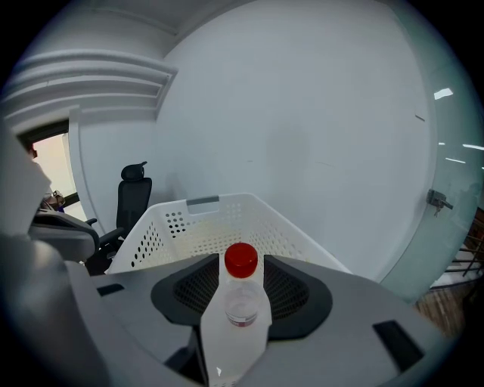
To fit around the red cap near (240,258), the fingers should spread 3.0 centimetres.
Measured from the camera, the white perforated basket near (198,227) is 28.5 centimetres away.
